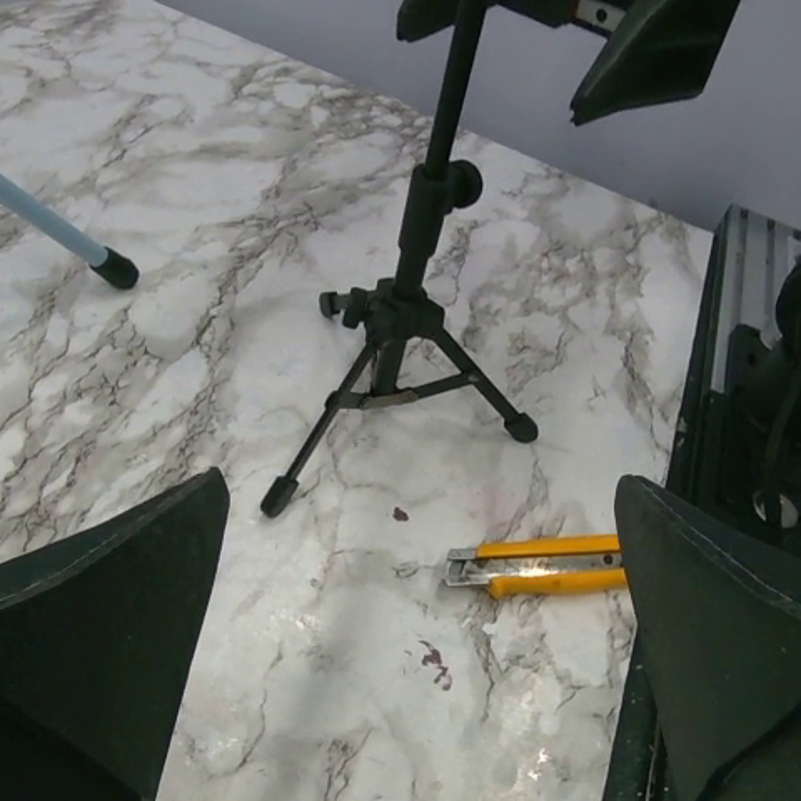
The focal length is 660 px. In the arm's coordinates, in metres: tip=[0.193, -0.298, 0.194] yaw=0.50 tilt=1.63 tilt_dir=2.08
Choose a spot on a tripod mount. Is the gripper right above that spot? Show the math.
Tripod mount: pixel (394, 312)
Going straight down, the gripper lands at: (350, 738)
Offset right in the picture ≈ -0.003 m
Offset up in the picture ≈ 0.172 m
Picture right, in the arm's axes = (cos(yaw), sin(yaw)) = (cos(0.50), sin(0.50)) = (0.878, 0.479)
Picture up, in the arm's axes = (-sin(yaw), cos(yaw)) = (-0.479, 0.878)
Move = offset right × picture right + offset up × picture up = -0.003 × (0.878, 0.479) + 0.172 × (-0.479, 0.878) = (-0.085, 0.150) m
Target = tip + move = (0.193, -0.298) + (-0.085, 0.150) = (0.108, -0.148) m
Length of the move = √((-0.085)² + 0.150²) = 0.172 m
Lined up (within 0.02 m)? 0.172 ≥ 0.02, so no
